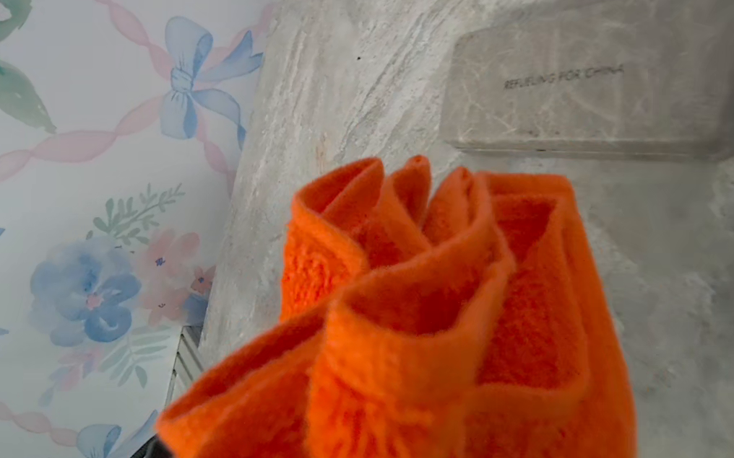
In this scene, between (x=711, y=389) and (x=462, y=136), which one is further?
(x=462, y=136)

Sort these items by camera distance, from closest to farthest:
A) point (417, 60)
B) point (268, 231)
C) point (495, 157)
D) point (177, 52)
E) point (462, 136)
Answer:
point (462, 136) → point (495, 157) → point (417, 60) → point (268, 231) → point (177, 52)

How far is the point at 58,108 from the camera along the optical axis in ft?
1.906

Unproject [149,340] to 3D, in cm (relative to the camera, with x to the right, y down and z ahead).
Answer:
(-32.7, 15.9, 71.4)

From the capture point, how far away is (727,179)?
22.6 centimetres

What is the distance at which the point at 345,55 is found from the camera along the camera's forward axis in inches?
19.38

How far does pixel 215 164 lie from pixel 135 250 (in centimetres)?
15.8

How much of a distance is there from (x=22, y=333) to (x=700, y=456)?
719 millimetres

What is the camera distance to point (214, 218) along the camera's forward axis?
0.726 meters

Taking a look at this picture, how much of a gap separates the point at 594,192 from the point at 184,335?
64.6 centimetres

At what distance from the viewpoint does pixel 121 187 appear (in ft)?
2.103

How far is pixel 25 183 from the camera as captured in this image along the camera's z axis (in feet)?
1.893

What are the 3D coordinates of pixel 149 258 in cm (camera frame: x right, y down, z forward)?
(-30.9, 4.2, 68.4)

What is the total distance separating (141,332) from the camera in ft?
2.313

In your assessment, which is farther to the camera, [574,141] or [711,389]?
[574,141]

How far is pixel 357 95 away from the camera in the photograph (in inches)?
18.39

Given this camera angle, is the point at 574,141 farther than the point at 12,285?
No

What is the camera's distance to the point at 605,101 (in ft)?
0.794

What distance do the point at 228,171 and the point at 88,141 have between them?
18.1cm

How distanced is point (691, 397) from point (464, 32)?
26.7 centimetres

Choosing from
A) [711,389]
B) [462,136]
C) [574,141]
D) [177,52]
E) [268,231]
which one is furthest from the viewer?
[177,52]

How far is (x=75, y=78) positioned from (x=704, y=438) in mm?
671

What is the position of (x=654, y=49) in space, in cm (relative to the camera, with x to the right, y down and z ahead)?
(13.0, -7.5, 22.8)
